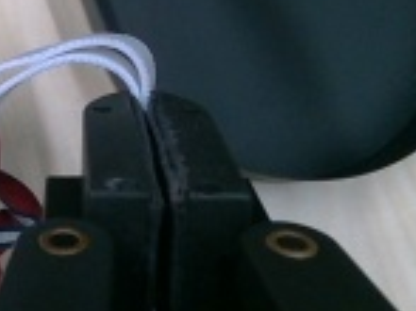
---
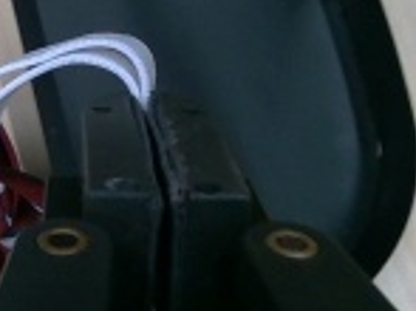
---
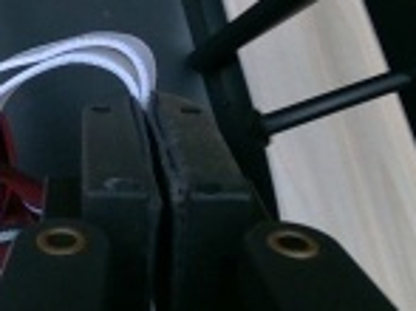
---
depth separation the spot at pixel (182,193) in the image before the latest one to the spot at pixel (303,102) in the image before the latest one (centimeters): 22.5
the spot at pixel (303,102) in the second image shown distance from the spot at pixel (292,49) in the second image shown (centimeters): 2.6
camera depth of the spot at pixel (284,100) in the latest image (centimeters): 34.1
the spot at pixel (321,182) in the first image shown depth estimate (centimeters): 26.6
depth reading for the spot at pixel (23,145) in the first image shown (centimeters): 23.1
